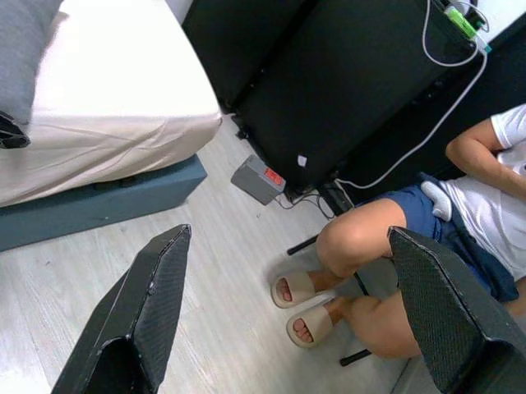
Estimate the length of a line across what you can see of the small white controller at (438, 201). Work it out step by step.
Physical size ≈ 11.7 cm
Edge pixels: (429, 181), (448, 221)
Size in pixels = √((448 - 429)² + (221 - 181)²) = 44 px
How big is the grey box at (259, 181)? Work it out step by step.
Physical size ≈ 17.1 cm
Edge pixels: (241, 166), (276, 196)
Size in pixels = √((276 - 241)² + (196 - 166)²) = 46 px
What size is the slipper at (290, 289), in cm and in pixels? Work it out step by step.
Physical size ≈ 13.7 cm
Edge pixels: (272, 296), (311, 283)
Size in pixels = √((311 - 272)² + (296 - 283)²) = 41 px
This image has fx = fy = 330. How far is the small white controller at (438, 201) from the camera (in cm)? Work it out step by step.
Distance = focal length · physical size / size in pixels = 330 · 11.7 / 44 = 87.7 cm
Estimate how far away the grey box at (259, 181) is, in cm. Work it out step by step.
Distance = focal length · physical size / size in pixels = 330 · 17.1 / 46 = 122.7 cm
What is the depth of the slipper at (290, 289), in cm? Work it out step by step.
Distance = focal length · physical size / size in pixels = 330 · 13.7 / 41 = 110.3 cm
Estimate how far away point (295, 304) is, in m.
1.095
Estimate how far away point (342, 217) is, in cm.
82.0
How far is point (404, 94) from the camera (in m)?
0.971
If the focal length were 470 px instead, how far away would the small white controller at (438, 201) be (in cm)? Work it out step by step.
Distance = focal length · physical size / size in pixels = 470 · 11.7 / 44 = 125.0 cm
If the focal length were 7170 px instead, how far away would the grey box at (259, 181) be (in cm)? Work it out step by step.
Distance = focal length · physical size / size in pixels = 7170 · 17.1 / 46 = 2665.4 cm
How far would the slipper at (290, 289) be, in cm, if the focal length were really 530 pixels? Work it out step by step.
Distance = focal length · physical size / size in pixels = 530 · 13.7 / 41 = 177.1 cm
